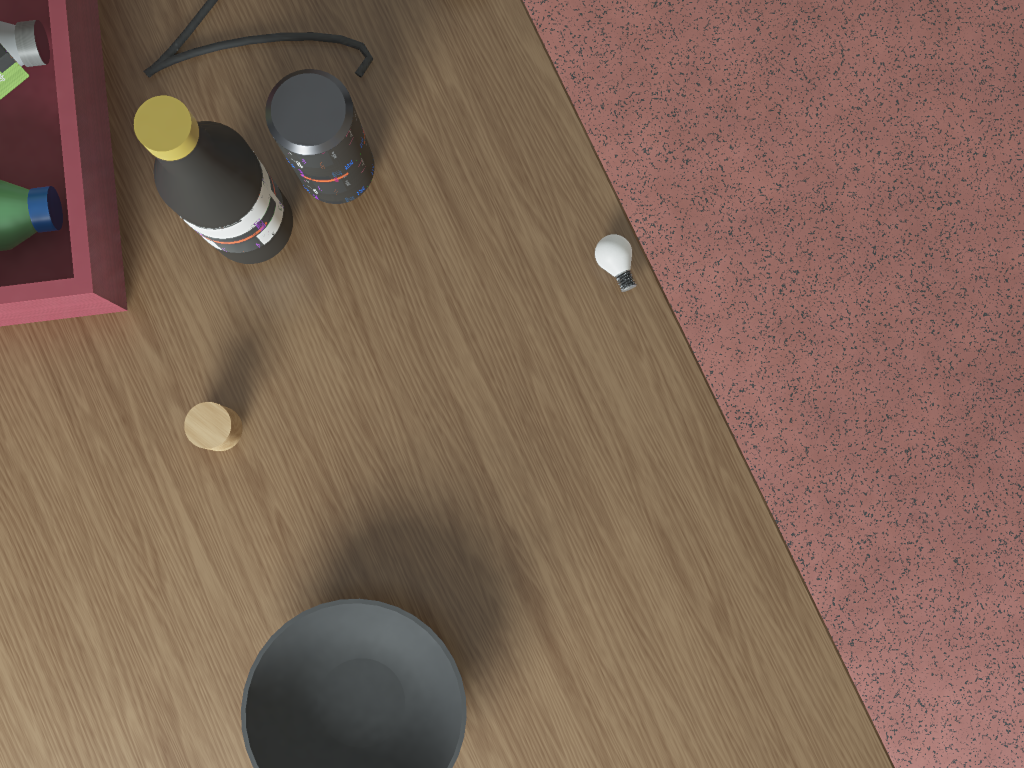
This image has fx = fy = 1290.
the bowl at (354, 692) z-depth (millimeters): 866
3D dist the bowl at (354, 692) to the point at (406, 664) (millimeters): 40
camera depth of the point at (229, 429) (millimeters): 850
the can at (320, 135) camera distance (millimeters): 770
